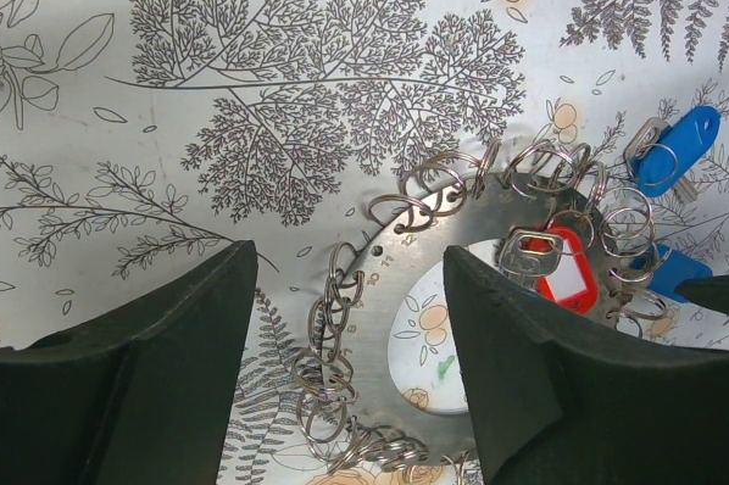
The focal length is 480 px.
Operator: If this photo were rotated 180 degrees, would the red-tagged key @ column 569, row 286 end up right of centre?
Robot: no
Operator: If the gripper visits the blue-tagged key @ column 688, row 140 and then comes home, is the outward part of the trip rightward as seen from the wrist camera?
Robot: yes
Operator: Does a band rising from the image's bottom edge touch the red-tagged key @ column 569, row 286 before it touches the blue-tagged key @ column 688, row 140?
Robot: yes
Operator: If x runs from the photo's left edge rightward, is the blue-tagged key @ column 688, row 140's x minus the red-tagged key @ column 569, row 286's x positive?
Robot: yes
